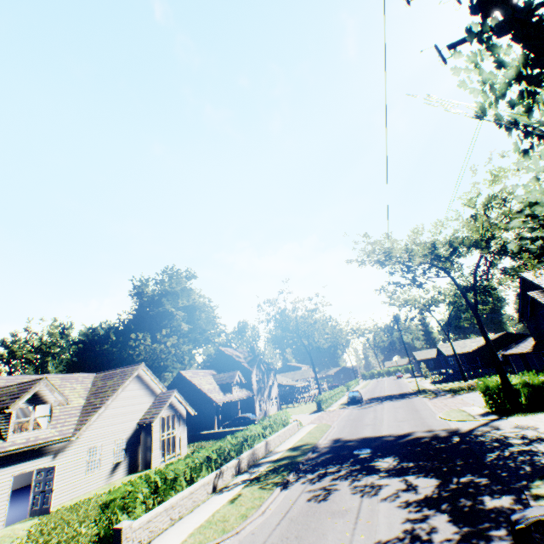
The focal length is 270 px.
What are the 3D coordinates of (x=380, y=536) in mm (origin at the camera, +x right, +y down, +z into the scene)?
(3150, 7696, 7906)

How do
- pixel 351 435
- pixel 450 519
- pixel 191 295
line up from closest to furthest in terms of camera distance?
pixel 450 519
pixel 351 435
pixel 191 295

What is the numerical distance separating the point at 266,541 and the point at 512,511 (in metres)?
7.48

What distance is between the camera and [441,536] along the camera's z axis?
7.48 metres

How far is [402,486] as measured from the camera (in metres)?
10.8

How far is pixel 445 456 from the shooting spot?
13.3 metres

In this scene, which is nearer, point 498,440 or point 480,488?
point 480,488

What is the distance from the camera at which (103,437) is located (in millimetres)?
19047

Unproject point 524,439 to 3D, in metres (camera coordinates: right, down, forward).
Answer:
(12.68, 8.44, 13.68)

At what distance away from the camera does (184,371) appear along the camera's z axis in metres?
35.4

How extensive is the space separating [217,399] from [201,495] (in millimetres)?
20637

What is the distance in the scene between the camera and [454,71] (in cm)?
377

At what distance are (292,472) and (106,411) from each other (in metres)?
14.2

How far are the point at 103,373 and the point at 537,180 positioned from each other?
3010cm

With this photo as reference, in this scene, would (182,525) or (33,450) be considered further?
(33,450)

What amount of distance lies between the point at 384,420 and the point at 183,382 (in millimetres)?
23909

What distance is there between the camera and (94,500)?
50.3 feet

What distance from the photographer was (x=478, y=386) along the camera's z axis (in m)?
21.5

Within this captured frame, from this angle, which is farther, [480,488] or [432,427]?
[432,427]

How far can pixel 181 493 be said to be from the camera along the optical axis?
11.7m

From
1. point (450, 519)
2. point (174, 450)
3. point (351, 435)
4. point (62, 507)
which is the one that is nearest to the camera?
point (450, 519)

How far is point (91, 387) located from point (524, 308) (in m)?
45.2

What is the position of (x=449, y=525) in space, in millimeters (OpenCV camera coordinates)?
(5159, 7386, 7918)
